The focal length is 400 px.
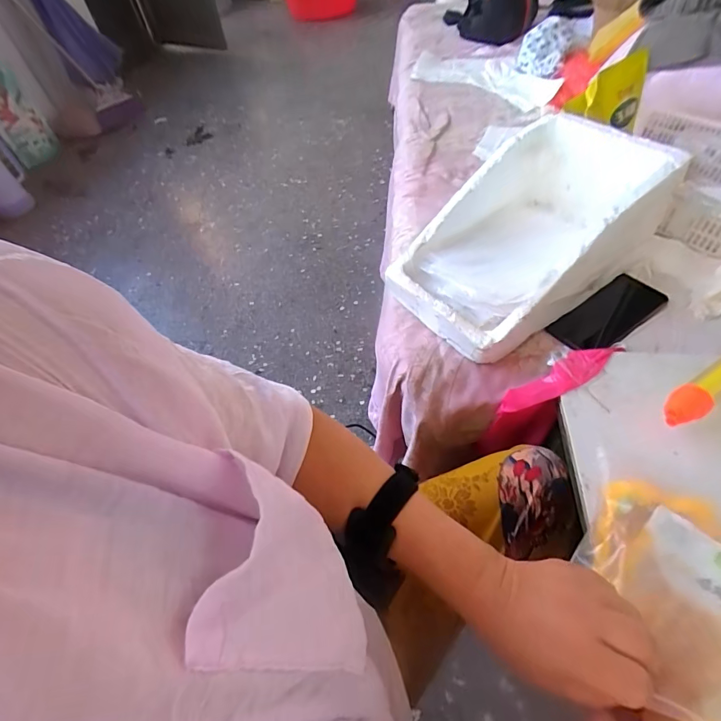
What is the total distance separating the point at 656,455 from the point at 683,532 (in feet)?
0.316

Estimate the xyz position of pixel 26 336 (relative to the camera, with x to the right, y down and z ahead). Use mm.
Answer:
(-125, -9, 150)

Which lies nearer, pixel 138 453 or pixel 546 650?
pixel 138 453

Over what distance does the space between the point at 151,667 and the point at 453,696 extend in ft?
2.320

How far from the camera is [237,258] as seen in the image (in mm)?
1437

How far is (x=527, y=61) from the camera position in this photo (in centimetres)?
108.5

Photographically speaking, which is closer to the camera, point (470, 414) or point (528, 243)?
point (470, 414)

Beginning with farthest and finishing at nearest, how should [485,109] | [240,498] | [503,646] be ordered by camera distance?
1. [485,109]
2. [503,646]
3. [240,498]

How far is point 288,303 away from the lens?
1213 millimetres

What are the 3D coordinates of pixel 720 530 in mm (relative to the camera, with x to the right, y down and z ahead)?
(300, 141, 335)

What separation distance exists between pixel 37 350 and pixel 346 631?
0.208 meters

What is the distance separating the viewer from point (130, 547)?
158mm

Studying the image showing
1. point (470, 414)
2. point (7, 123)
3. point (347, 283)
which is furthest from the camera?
point (7, 123)

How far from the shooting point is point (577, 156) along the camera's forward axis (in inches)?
23.70

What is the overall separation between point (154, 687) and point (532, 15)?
186.3 centimetres

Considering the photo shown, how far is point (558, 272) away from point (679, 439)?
21.9 cm

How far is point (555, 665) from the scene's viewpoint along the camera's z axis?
238 millimetres

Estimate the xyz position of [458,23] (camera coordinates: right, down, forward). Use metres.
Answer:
(0.340, -1.164, 1.390)

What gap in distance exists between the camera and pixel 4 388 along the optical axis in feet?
0.449

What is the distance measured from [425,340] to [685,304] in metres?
0.361

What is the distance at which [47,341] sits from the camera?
0.156 metres

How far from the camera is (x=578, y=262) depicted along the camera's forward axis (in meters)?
0.484
